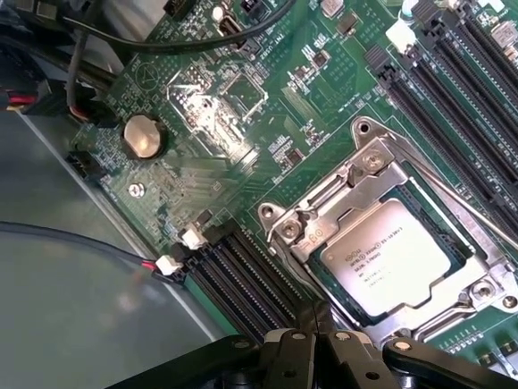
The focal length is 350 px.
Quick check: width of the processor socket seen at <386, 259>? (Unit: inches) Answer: 1.7
